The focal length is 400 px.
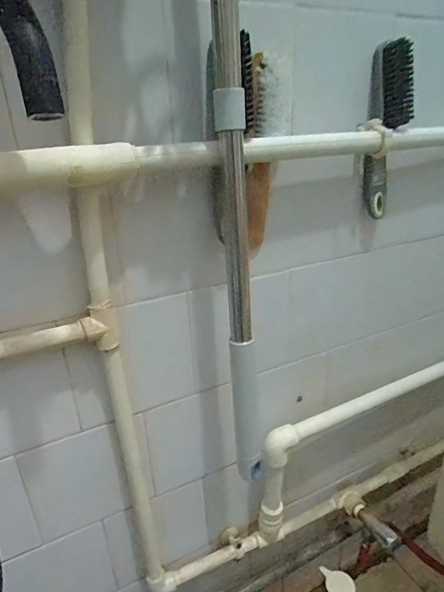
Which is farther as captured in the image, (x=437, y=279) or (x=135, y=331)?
(x=437, y=279)

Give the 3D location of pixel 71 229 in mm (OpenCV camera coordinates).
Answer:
(-152, -67, 403)

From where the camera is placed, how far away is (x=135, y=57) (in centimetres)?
38.2

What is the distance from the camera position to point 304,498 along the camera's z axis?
79.9 centimetres

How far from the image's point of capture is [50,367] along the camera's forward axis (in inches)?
17.63

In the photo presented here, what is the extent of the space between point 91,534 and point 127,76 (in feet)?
2.038

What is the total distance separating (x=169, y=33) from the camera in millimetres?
387

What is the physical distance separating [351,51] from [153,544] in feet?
2.334

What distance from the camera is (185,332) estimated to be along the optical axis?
51.3 centimetres

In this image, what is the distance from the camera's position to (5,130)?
35.4 centimetres

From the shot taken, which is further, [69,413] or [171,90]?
[69,413]

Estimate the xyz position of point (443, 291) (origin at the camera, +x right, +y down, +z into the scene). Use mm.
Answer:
(563, -11, 1021)

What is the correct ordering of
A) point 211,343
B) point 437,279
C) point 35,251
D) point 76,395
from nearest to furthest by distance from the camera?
point 35,251 → point 76,395 → point 211,343 → point 437,279

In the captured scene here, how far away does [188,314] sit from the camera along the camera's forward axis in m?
0.505

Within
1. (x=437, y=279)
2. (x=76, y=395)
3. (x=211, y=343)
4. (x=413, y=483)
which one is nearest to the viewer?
(x=76, y=395)

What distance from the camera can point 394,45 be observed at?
474 mm

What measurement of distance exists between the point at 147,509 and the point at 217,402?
0.560 feet

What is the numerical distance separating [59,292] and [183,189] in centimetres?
17.3

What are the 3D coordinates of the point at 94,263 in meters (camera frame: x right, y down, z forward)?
(-0.130, -0.033, 0.407)

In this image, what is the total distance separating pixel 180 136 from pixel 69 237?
0.513ft

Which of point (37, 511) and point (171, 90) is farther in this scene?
point (37, 511)

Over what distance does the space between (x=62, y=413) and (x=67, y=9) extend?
0.406 m

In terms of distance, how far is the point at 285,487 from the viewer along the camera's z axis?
79.6 cm
